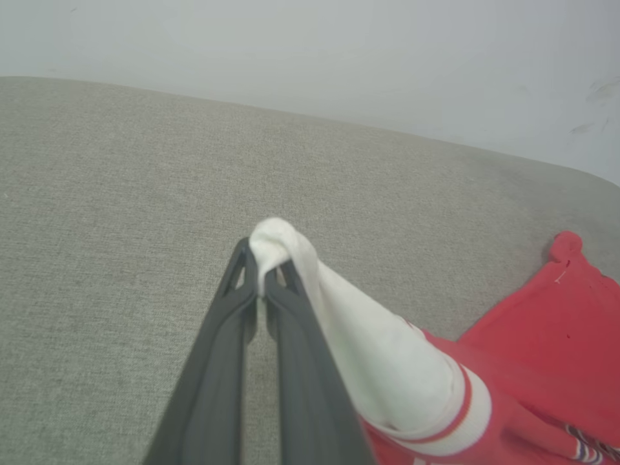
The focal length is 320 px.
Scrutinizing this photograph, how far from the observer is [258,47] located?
547 millimetres

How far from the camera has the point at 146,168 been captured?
275 millimetres

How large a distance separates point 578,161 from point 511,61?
376mm

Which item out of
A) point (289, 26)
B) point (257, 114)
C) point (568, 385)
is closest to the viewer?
point (568, 385)

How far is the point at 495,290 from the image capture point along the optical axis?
28.2 centimetres

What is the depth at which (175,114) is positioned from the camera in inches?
14.55

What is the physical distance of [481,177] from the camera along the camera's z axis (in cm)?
43.4

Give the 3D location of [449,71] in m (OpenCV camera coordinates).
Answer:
(0.270, -0.313, 0.626)

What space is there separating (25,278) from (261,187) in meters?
0.19

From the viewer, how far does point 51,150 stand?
26.4 centimetres

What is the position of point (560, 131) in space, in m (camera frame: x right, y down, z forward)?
(0.571, -0.232, 0.756)

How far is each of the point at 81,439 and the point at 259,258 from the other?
15.2cm

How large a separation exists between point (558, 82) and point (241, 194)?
0.74 m

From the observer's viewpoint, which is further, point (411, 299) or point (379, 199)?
point (379, 199)

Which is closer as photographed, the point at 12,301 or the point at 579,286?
the point at 12,301

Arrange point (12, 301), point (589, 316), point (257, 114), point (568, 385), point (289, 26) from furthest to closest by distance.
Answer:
point (289, 26), point (257, 114), point (589, 316), point (568, 385), point (12, 301)

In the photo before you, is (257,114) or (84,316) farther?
(257,114)

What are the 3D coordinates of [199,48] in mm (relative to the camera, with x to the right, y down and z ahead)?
(-196, -329, 533)

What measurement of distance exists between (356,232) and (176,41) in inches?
19.39

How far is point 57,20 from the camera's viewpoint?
466 mm

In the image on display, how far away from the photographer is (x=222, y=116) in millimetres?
392

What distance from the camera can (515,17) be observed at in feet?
1.88

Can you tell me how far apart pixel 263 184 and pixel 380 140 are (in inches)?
8.71
